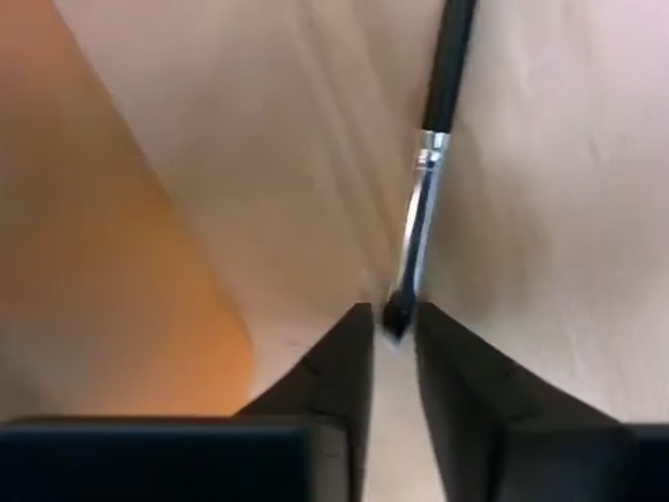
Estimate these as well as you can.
<question>does the spot at pixel 85,124 exceed 20 cm in distance from the camera</question>
<answer>No</answer>
<question>How far does the camera sit from the spot at pixel 668,321? A rough figure will do.</question>
<answer>Estimated at 9 cm.</answer>
<question>Please give distance of the spot at pixel 668,321 from the spot at pixel 94,36. A rough figure will do.</question>
<answer>approx 12 cm</answer>
<question>From this vantage point, how far off is the spot at pixel 519,190? A rough figure will do.</question>
<answer>The camera is 8 cm from the spot at pixel 519,190.</answer>
<question>how far is it the spot at pixel 85,124 to the spot at pixel 494,326
A rough figure will do.</question>
<answer>Around 9 cm, point to point.</answer>
<question>distance camera the spot at pixel 494,326
A rough figure will do.</question>
<answer>The camera is 9 cm from the spot at pixel 494,326.</answer>
<question>How far from the camera would you say the spot at pixel 46,50 is? A rough figure will do.</question>
<answer>The spot at pixel 46,50 sits about 8 cm away.</answer>
<question>What is the distance between the camera and the spot at pixel 491,94? A rough figure will do.</question>
<answer>About 8 cm.</answer>
